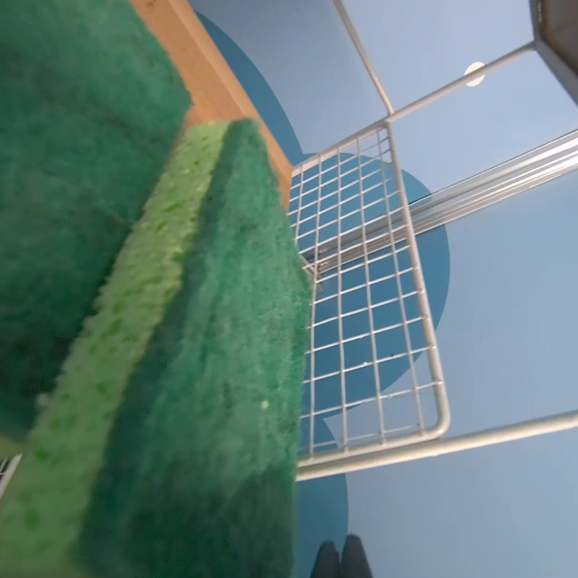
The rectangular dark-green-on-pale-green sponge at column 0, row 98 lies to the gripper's left.
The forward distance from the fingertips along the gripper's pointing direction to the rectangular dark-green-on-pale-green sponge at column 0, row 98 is 1.5 cm.
